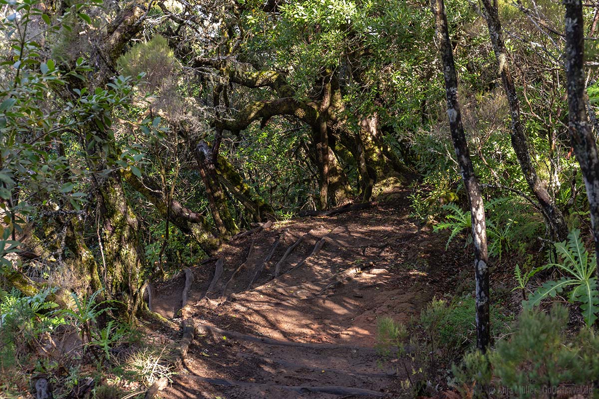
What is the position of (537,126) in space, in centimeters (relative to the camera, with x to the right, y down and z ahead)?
(395, -120, 774)

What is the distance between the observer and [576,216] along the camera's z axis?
21.0 ft

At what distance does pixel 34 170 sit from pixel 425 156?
26.9ft

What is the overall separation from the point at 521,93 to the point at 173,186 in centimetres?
795

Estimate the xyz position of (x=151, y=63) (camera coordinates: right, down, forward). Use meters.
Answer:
(-2.68, -2.48, 8.46)

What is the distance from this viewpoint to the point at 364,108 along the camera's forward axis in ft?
39.2

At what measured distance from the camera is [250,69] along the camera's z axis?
14.7 metres

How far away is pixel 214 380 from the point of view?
5.76m

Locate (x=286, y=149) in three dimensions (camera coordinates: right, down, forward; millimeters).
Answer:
(-421, -1661, 15445)

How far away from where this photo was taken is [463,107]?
24.5ft

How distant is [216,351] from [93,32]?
4990mm

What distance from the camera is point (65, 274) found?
242 inches

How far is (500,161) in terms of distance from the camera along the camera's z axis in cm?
823

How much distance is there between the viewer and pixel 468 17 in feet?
31.0

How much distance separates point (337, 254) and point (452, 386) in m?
6.31

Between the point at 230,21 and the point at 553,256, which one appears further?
the point at 230,21

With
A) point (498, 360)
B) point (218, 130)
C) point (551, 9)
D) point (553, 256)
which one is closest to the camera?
point (498, 360)

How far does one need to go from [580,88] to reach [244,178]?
15.3 m

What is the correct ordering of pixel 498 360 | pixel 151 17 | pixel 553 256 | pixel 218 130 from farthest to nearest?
1. pixel 218 130
2. pixel 151 17
3. pixel 553 256
4. pixel 498 360

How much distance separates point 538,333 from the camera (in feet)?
9.90

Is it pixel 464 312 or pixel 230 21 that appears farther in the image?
pixel 230 21

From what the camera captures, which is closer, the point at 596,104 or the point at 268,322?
the point at 596,104

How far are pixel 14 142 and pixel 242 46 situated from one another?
387 inches
